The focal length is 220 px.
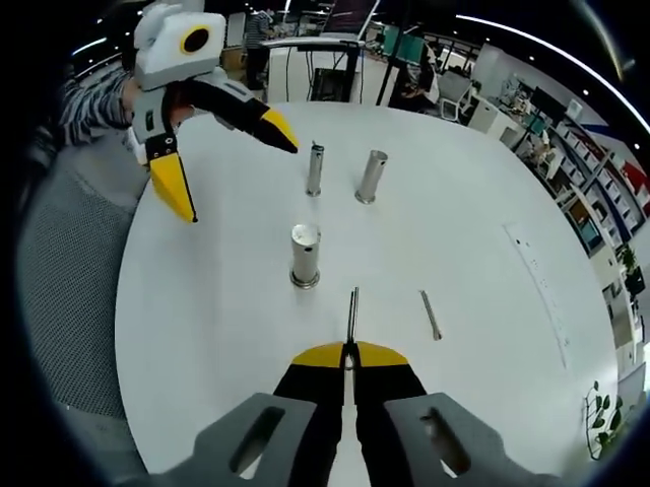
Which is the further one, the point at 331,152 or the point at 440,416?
the point at 331,152

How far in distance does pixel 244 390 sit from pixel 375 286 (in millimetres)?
148

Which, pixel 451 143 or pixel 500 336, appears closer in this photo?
pixel 500 336

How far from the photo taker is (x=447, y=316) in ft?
0.627

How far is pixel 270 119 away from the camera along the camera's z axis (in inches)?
6.22

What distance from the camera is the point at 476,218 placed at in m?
0.290

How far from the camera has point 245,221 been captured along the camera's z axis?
8.46 inches

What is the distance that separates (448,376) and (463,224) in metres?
0.209

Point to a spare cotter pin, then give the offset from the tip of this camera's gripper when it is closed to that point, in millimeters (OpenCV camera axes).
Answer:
(430,315), offset (85, 3, 63)

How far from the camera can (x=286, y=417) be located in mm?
46

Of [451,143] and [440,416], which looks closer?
[440,416]

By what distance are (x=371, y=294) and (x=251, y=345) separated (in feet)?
0.375

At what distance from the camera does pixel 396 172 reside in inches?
12.22

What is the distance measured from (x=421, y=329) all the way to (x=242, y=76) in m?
3.967

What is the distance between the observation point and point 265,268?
19.0 cm

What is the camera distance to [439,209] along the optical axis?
280 mm

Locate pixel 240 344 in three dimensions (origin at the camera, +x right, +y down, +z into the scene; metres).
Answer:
(-0.079, 0.077, 0.149)

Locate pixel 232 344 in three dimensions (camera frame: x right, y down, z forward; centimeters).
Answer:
(-8.6, 7.8, 14.7)
